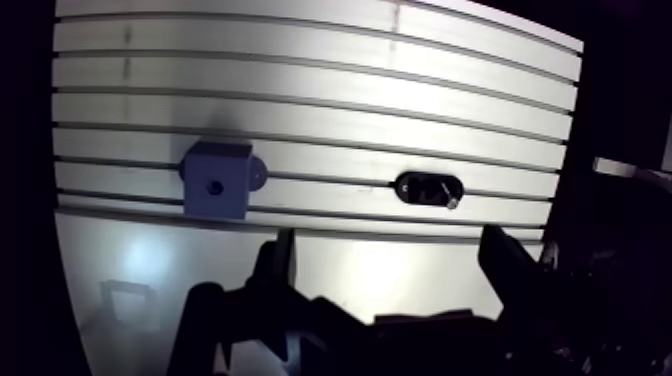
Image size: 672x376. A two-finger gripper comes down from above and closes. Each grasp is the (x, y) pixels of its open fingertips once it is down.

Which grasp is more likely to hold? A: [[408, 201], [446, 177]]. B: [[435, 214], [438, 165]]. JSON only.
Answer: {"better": "B", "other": "slips"}

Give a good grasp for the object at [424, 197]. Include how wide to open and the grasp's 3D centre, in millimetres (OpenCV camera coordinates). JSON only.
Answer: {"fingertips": [[426, 208], [432, 170]], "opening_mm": 57, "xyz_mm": [152, -3, 527]}

